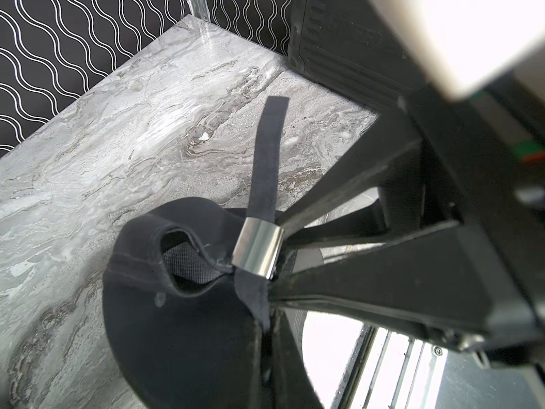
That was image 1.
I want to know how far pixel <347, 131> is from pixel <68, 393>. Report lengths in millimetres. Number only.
582
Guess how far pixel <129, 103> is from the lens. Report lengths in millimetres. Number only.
490
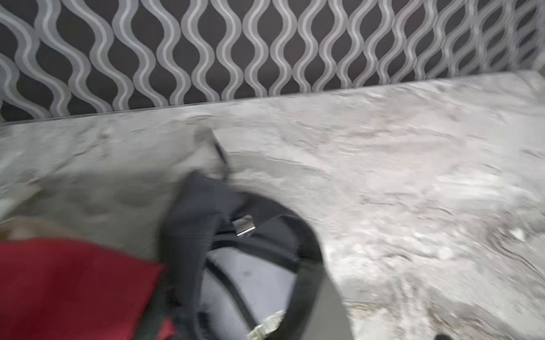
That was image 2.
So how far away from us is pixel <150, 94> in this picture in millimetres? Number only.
497
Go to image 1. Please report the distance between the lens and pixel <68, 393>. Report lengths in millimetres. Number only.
300
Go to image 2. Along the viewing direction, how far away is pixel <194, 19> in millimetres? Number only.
414
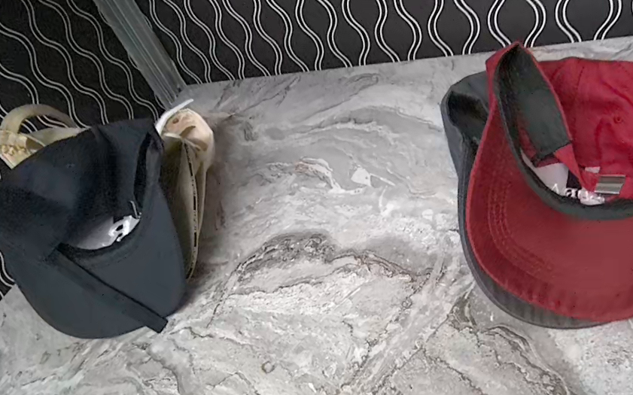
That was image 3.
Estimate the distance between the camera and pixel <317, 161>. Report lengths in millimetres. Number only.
659
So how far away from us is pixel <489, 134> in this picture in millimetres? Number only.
394
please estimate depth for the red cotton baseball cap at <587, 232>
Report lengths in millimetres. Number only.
381
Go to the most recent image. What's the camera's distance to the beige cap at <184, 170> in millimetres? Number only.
607
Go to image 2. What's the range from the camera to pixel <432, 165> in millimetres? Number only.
460
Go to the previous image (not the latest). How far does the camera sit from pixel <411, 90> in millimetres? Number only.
544
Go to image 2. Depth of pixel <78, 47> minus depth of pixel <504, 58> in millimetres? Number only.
-146
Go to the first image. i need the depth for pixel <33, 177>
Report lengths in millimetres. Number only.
416
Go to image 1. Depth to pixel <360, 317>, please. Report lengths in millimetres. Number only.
97
